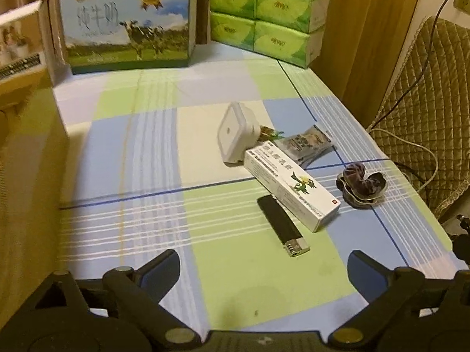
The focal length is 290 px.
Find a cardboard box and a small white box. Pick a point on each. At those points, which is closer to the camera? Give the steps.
Cardboard box: pixel (136, 19), depth ≈ 44.2 cm
Small white box: pixel (301, 193), depth ≈ 31.4 cm
Comparison: 31.4 < 44.2
Closer to the camera: small white box
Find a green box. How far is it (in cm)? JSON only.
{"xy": [298, 12], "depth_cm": 50.0}
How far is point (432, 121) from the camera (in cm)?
71.9
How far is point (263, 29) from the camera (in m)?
0.565
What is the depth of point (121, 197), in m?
0.312
